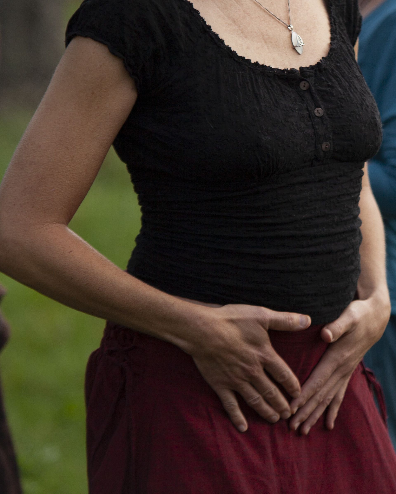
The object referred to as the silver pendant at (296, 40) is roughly 0.04 m long.
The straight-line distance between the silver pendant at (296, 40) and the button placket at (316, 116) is 0.12 m.
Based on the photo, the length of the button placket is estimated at 0.11 m.
